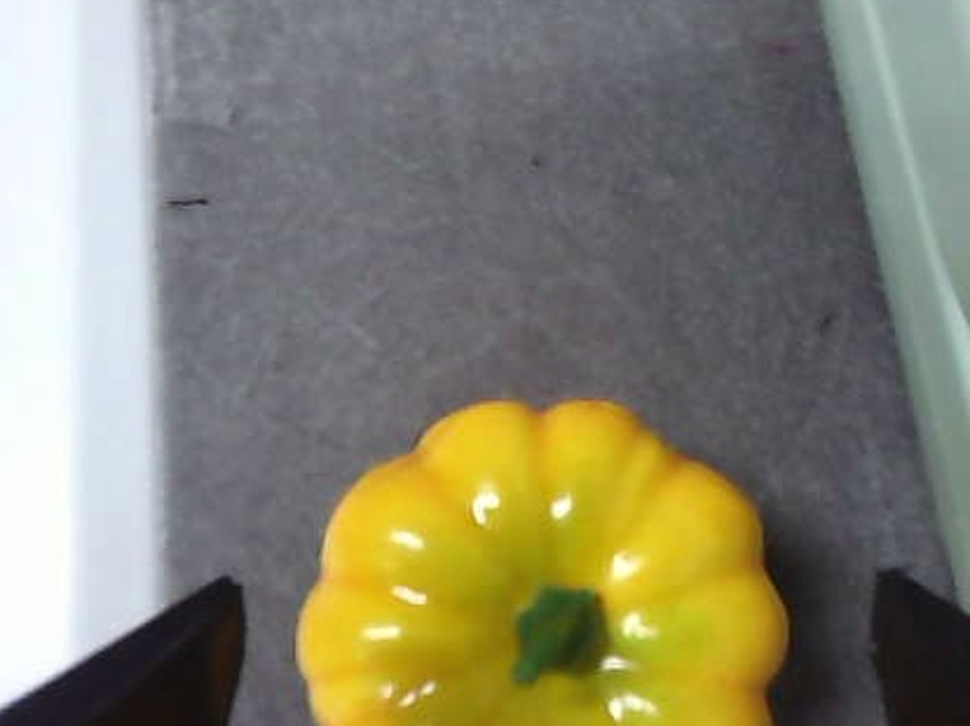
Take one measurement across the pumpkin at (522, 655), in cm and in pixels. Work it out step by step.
True size ≈ 7.3 cm
Edge pixels: (298, 660), (785, 651)
Size in the image = sqrt((785 - 298)^2 + (660 - 651)^2) = 487 px
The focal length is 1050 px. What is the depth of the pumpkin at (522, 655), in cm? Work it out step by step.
Depth = focal length * true size / size in the image = 1050 * 7.3 / 487 = 15.7 cm
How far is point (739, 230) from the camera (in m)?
0.23
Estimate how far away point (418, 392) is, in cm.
22.4
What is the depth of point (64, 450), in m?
0.22
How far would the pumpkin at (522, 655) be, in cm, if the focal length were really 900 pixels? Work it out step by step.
Depth = focal length * true size / size in the image = 900 * 7.3 / 487 = 13.5 cm
